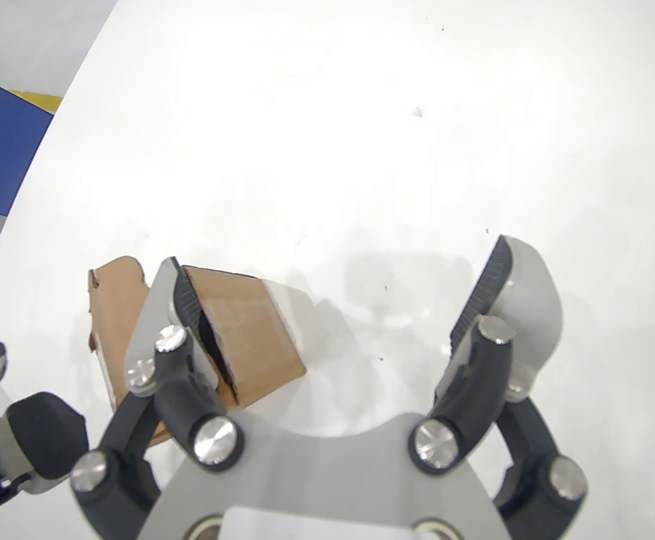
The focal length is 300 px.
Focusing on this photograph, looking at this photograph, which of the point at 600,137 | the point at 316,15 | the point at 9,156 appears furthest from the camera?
the point at 9,156

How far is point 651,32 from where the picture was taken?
0.568 ft

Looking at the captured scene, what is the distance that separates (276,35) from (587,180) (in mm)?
297

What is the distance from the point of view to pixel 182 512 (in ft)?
0.172

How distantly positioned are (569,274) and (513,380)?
0.448 ft

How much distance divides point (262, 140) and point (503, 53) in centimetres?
20.2

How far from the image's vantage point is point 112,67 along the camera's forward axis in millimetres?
373

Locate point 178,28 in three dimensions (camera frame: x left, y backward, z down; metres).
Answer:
(0.185, -0.335, -0.301)

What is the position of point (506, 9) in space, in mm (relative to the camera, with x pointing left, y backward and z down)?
(-140, -207, -200)

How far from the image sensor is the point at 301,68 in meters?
0.263

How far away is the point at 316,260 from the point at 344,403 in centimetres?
10.1

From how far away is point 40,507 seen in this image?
0.288 meters

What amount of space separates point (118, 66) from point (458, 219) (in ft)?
1.567

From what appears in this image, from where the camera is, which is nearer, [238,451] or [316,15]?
[238,451]

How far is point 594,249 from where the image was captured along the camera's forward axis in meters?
0.176

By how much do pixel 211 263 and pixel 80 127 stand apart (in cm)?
32.2

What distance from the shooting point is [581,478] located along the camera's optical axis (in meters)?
0.067

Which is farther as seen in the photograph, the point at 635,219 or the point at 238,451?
the point at 635,219

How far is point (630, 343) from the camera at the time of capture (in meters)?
0.165

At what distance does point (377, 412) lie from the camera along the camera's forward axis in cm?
20.3

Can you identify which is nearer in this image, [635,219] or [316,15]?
[635,219]

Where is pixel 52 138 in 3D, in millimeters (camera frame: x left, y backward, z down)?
(400, -395, -190)

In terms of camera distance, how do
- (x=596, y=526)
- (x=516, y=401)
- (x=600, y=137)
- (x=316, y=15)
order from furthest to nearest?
(x=316, y=15) → (x=600, y=137) → (x=596, y=526) → (x=516, y=401)
